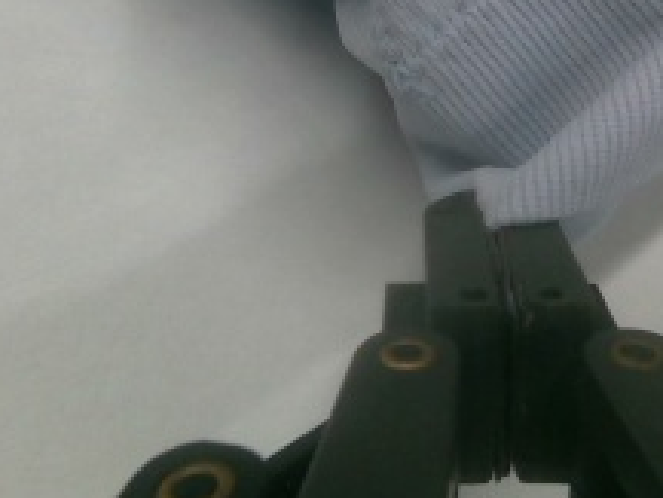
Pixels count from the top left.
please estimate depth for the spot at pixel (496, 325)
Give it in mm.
about 79 millimeters
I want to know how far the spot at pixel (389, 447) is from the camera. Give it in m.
about 0.060 meters
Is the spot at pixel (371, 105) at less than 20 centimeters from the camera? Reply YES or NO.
YES
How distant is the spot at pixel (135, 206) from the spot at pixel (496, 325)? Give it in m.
about 0.078 meters
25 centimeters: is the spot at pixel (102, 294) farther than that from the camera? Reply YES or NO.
NO
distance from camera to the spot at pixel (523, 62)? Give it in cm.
about 9.7 centimeters
